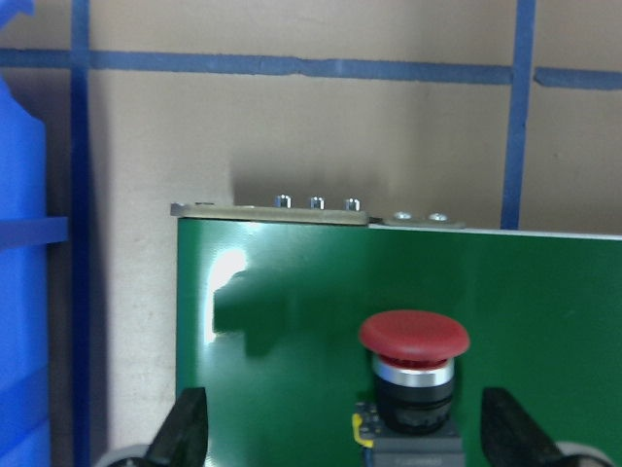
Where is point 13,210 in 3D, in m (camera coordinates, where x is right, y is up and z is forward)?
(-0.145, 0.012, 0.218)

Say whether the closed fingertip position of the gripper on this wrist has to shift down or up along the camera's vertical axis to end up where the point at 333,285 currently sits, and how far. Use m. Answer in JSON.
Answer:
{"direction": "up", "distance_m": 0.037}

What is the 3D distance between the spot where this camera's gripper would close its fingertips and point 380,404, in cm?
3.2

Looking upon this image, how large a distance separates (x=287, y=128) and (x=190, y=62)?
0.06m

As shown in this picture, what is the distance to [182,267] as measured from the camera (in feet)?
0.60

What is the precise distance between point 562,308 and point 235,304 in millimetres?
134

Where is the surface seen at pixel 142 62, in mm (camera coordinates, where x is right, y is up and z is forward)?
(-93, 94, 246)

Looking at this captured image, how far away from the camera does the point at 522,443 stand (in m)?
0.12

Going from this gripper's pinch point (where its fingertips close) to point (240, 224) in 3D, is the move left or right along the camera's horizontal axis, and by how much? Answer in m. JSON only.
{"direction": "left", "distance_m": 0.042}

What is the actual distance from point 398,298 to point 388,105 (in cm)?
11.4

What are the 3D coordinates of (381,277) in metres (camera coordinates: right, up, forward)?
(0.028, -0.017, 0.184)

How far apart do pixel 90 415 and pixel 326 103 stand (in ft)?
0.74

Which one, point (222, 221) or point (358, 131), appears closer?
point (222, 221)

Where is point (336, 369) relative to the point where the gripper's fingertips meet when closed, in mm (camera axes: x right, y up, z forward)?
(-3, 2, 28)

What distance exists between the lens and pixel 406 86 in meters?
0.24

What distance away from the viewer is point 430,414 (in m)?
0.18

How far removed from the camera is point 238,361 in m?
0.19

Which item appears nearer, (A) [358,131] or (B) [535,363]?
(B) [535,363]

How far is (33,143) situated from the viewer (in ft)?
0.76

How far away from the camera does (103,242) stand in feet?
0.83

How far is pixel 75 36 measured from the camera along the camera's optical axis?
24.5cm

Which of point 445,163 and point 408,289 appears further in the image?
point 445,163

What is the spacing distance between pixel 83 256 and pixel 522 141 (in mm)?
253

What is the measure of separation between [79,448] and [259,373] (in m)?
0.15

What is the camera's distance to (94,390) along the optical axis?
0.26 metres
